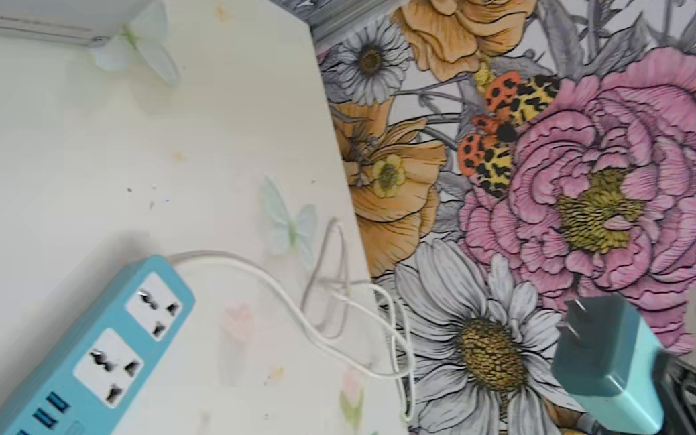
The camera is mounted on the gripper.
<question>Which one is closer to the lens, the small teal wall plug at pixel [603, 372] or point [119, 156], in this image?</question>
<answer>The small teal wall plug at pixel [603, 372]</answer>
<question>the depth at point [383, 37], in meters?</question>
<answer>Roughly 0.725 meters</answer>
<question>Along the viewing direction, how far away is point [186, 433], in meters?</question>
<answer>Roughly 0.327 meters</answer>
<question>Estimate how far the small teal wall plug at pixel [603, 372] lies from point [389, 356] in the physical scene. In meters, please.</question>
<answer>Roughly 0.492 meters</answer>
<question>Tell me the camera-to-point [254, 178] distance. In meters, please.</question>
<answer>Roughly 0.487 meters</answer>
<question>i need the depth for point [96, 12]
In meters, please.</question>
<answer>Roughly 0.317 meters</answer>
